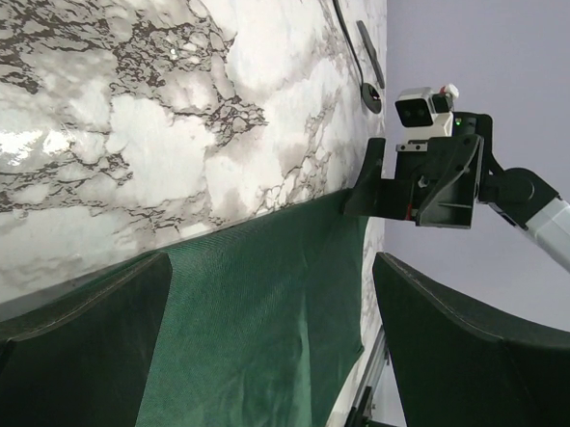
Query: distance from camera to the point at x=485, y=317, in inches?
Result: Roughly 3.3 inches.
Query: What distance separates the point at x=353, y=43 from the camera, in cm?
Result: Roughly 45.9 centimetres.
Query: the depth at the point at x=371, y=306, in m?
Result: Roughly 0.647 metres.
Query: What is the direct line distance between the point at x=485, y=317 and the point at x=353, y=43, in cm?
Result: Roughly 44.2 centimetres.
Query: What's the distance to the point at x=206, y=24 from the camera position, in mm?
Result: Roughly 178 millimetres.
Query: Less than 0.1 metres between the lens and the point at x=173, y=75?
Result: No.
